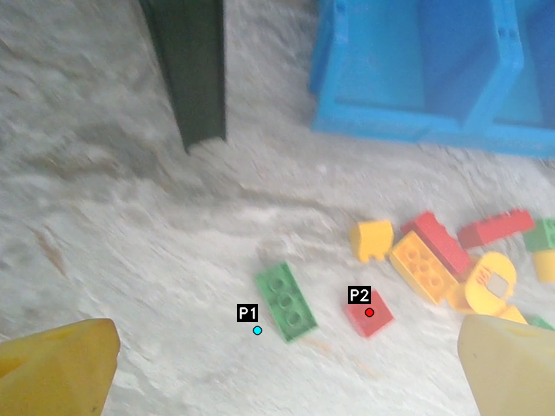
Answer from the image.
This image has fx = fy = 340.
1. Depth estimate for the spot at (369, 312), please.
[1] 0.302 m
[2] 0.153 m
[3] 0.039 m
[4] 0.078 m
1
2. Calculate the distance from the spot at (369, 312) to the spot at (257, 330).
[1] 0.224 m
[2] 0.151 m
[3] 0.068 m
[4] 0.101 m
4
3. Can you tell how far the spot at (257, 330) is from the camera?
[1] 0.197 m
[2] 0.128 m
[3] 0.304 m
3
